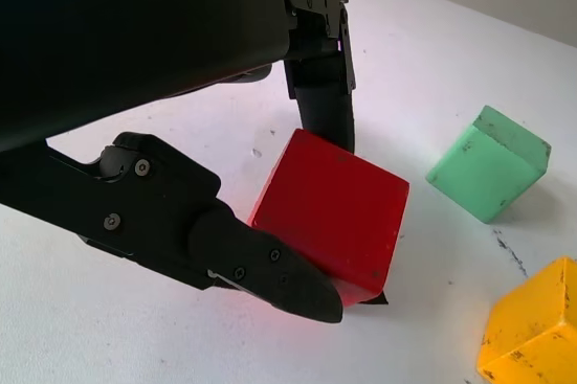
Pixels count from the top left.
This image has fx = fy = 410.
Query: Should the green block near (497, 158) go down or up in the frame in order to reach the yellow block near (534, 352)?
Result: down
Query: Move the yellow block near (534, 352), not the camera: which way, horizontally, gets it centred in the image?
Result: left
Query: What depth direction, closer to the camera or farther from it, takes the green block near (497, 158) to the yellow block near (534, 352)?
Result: closer
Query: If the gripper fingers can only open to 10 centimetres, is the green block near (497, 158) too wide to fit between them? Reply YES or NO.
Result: NO
